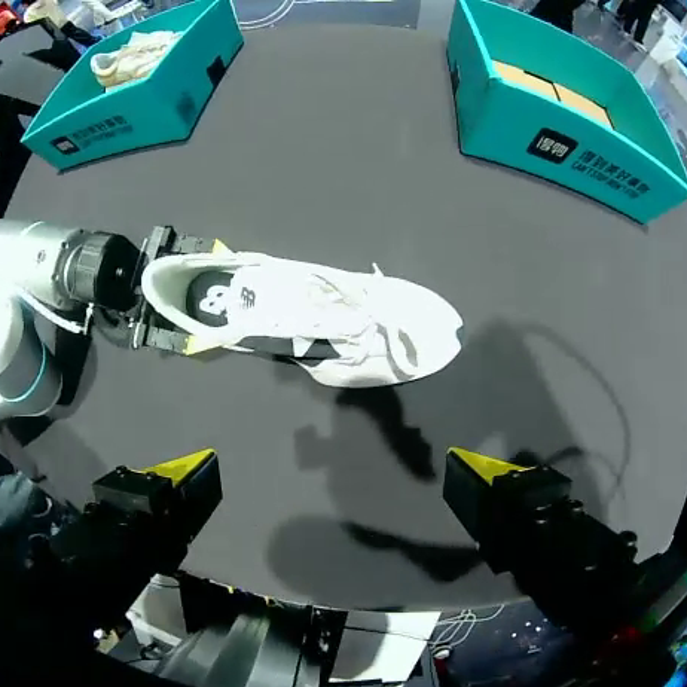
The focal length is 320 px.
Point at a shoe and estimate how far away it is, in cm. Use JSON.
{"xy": [357, 327], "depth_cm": 24.5}
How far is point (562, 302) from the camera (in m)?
0.31
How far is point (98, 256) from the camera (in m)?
0.21
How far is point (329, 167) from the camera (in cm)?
35.0
